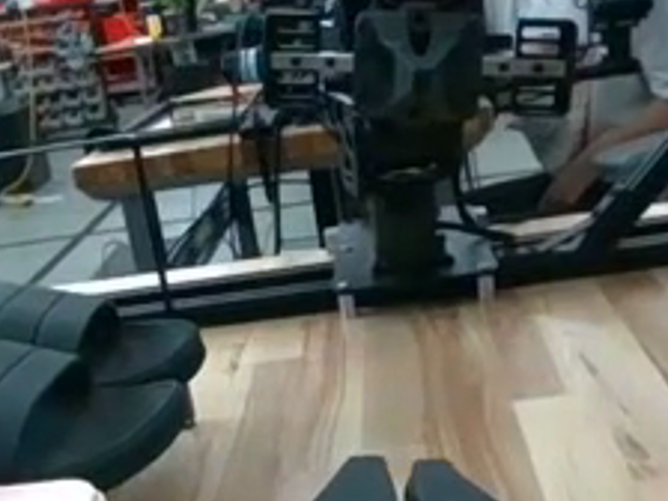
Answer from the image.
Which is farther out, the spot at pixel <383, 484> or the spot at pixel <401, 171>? Of the pair the spot at pixel <383, 484> and the spot at pixel <401, 171>, the one farther out is the spot at pixel <401, 171>.
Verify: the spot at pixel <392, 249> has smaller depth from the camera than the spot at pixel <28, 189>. yep
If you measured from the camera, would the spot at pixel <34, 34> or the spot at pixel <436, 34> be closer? From the camera's viewpoint, the closer of the spot at pixel <34, 34> and the spot at pixel <436, 34> is the spot at pixel <436, 34>.
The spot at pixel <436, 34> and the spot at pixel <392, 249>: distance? The 3D distance between the spot at pixel <436, 34> and the spot at pixel <392, 249> comes to 18.8 centimetres.
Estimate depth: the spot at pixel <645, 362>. The distance between the lens and the spot at pixel <645, 362> is 60.0 centimetres.
